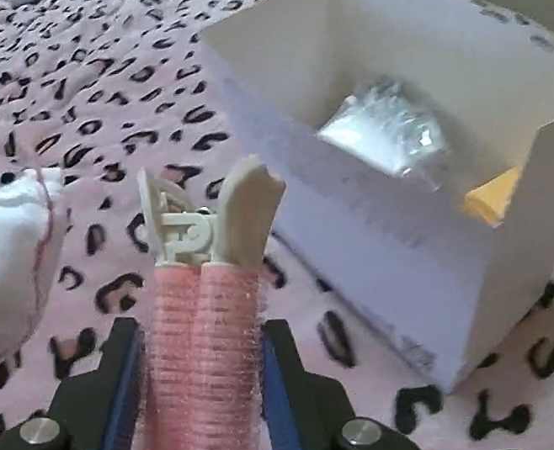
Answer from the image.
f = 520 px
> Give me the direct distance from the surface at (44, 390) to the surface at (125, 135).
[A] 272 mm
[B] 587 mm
[A] 272 mm
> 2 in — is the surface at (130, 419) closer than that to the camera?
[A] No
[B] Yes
[A] No
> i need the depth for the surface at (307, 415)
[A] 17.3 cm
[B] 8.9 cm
[B] 8.9 cm
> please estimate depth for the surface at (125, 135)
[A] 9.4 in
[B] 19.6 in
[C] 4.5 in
[B] 19.6 in
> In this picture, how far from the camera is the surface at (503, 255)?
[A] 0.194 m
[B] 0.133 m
[A] 0.194 m
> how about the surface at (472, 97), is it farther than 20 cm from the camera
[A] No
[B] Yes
[B] Yes
